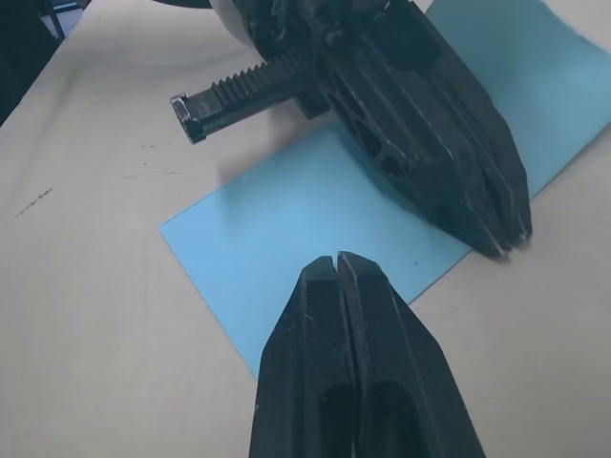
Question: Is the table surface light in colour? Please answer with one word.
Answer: Yes

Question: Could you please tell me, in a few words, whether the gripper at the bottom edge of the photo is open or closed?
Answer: It is closed.

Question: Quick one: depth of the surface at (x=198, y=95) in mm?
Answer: 114

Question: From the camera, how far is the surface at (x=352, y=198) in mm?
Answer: 119

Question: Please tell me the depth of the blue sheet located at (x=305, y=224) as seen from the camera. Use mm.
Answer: 117

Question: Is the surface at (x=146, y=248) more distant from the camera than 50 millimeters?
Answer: yep

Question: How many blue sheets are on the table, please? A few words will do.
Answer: One blue sheet

